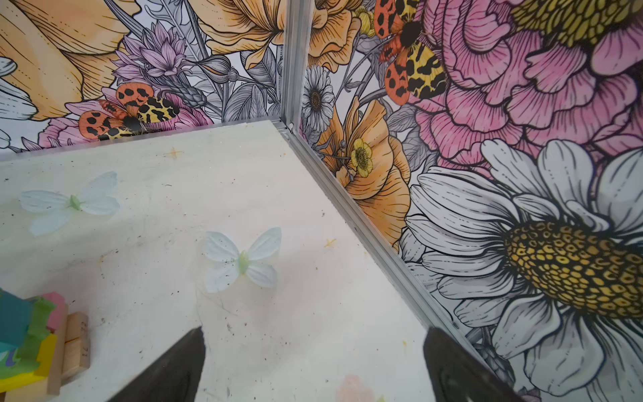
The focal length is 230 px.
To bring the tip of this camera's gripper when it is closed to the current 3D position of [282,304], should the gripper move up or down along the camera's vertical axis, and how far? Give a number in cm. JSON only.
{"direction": "down", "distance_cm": 5.2}

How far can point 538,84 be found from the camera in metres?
0.198

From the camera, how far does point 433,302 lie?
34.8 cm

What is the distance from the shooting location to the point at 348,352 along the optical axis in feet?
0.826

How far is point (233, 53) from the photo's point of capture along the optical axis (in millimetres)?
420

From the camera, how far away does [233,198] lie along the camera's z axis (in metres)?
0.354

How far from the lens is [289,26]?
16.69 inches

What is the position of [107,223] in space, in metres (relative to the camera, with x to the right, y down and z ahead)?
(-0.272, 0.013, 0.294)

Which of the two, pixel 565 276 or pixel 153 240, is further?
pixel 153 240

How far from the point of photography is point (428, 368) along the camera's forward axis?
9.1 centimetres

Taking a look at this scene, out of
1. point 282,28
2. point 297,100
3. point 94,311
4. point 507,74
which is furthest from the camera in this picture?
point 297,100

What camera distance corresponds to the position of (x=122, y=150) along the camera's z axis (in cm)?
37.5

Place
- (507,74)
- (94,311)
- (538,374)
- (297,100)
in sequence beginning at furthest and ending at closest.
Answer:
1. (297,100)
2. (538,374)
3. (94,311)
4. (507,74)

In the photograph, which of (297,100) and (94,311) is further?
(297,100)

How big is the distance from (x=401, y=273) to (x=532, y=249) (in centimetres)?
16.1

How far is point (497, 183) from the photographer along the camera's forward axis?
0.246m

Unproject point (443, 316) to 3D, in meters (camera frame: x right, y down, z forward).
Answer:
(0.190, 0.144, 0.334)

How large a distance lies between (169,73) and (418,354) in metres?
0.548

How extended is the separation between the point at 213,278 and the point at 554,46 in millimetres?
389

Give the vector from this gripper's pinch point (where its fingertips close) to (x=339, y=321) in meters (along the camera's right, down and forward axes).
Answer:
(0.029, 0.071, 0.176)

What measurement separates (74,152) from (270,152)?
0.998 ft

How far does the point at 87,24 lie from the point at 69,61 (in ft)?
0.187

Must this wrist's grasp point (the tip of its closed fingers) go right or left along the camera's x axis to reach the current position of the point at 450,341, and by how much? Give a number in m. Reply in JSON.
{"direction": "right", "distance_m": 0.050}

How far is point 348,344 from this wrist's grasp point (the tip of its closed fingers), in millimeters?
190

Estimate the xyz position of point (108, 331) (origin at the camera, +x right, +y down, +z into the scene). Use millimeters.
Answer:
(-208, 111, 225)

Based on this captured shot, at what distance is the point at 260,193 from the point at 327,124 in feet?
0.683

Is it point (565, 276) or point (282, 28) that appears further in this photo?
point (282, 28)
